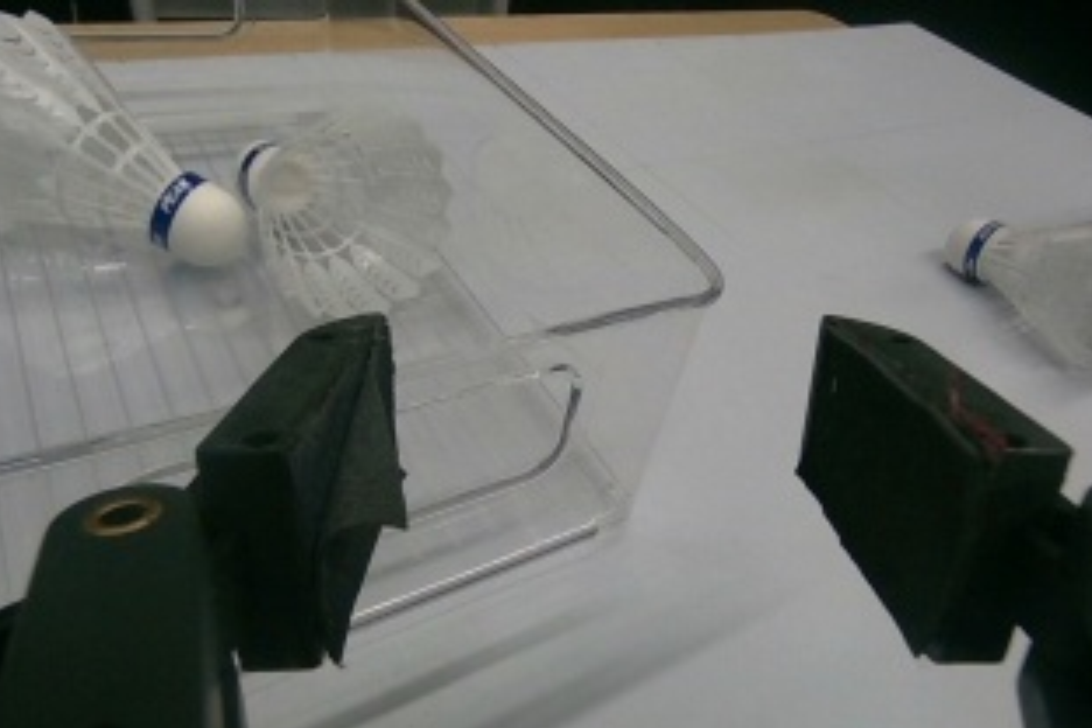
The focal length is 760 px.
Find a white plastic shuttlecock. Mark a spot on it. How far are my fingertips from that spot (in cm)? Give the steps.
Where the fingertips would meet: at (598, 387), depth ≈ 10.8 cm
White plastic shuttlecock: at (1055, 271), depth ≈ 29.6 cm
Forward = object depth - fingertip depth = 29.6 - 10.8 = 18.8 cm
Right of the fingertips ≈ 18.7 cm
Down from the fingertips ≈ -5.4 cm
Total distance = √(forward² + right² + down²) = √(18.8² + 18.7² + (-5.4)²) = 27.1 cm
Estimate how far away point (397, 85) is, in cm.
27.6
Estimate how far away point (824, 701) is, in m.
0.180
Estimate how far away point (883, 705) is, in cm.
18.2
